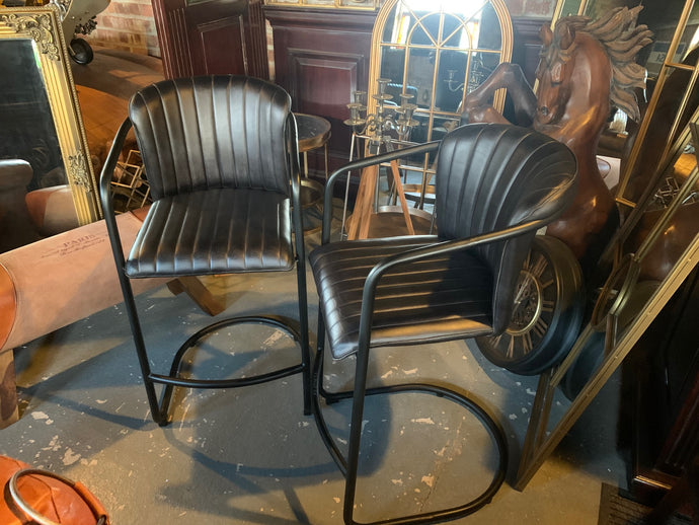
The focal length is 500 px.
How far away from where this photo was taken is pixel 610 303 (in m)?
1.43

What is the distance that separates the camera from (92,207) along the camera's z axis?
1.83 metres

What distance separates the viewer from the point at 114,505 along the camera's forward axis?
1.30 metres

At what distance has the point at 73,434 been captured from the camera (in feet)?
4.89

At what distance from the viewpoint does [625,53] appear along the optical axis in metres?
1.58

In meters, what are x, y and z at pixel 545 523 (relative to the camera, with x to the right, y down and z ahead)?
(0.50, 0.66, 1.28)

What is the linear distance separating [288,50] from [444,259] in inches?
73.1

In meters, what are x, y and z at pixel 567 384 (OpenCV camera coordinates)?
(0.70, 0.39, 1.61)

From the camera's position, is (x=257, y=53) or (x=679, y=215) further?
(x=257, y=53)

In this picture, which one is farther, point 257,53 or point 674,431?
point 257,53

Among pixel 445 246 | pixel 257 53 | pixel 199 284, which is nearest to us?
pixel 445 246

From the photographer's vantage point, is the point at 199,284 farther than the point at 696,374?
Yes

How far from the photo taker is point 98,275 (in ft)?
5.47

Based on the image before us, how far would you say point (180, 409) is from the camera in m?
1.58

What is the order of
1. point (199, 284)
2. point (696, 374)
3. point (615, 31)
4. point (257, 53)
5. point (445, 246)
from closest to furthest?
point (445, 246) → point (696, 374) → point (615, 31) → point (199, 284) → point (257, 53)

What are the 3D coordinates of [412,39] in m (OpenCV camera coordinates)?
(0.26, -0.91, 2.04)

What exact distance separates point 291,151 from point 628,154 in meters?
1.25

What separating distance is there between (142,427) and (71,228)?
0.80m

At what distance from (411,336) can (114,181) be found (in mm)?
1803

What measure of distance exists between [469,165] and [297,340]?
97 cm

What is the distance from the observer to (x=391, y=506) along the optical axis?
1318 millimetres

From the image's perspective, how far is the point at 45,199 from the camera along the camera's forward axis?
5.86 feet

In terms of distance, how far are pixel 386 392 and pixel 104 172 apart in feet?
3.36
